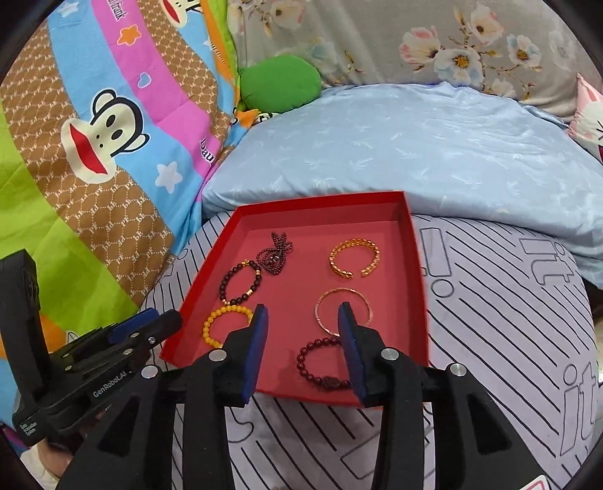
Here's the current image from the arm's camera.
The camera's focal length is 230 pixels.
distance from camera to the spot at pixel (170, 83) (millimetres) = 378
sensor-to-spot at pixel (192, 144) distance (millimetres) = 422
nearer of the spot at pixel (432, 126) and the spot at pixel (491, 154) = spot at pixel (491, 154)
